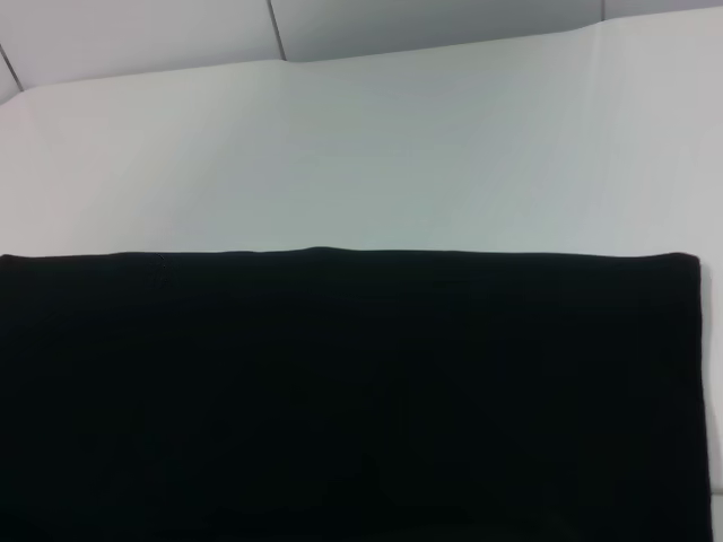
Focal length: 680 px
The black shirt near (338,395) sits 0.375 m from the camera.
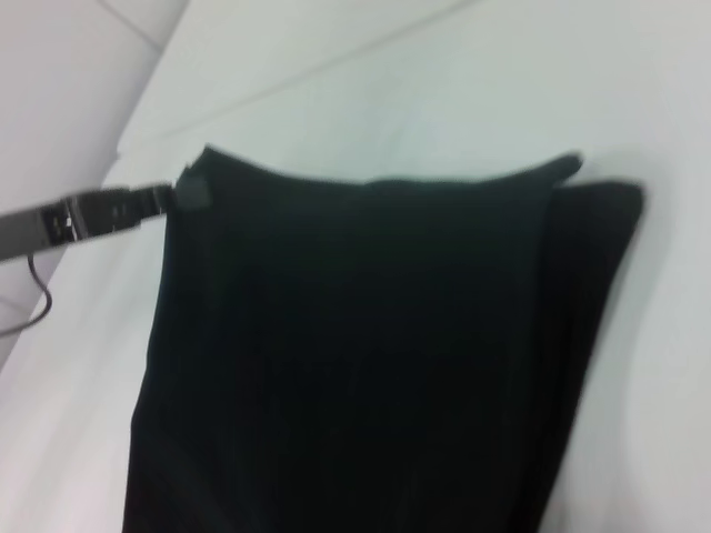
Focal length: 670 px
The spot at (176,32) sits 0.924 m from the camera.
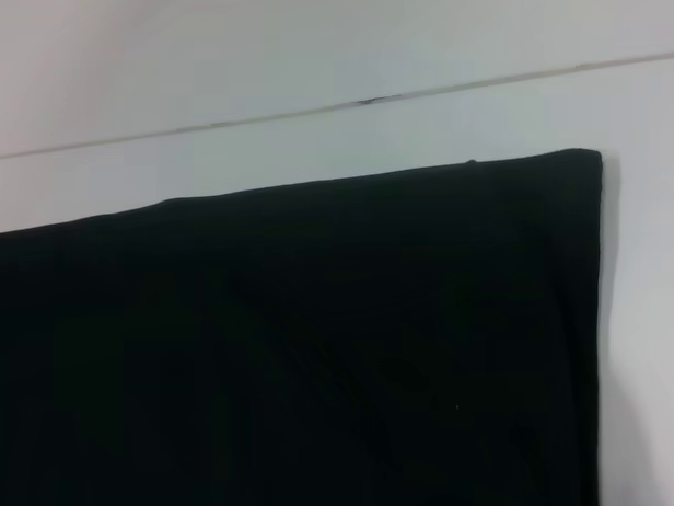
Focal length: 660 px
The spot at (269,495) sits 0.272 m from the camera.
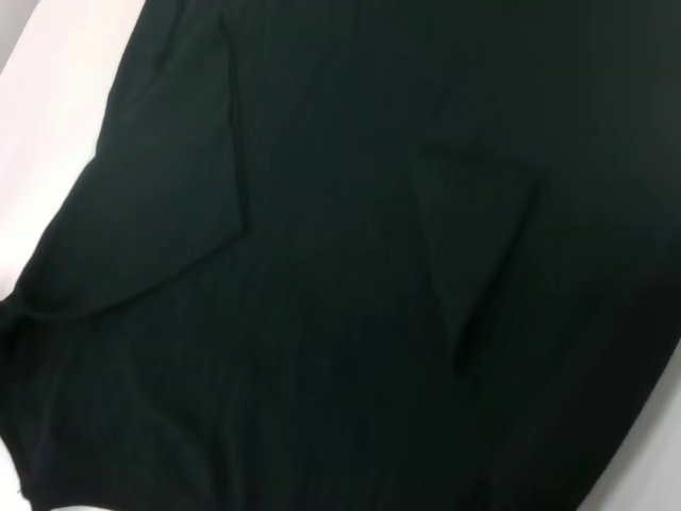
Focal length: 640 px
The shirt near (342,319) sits 0.285 m from the camera.
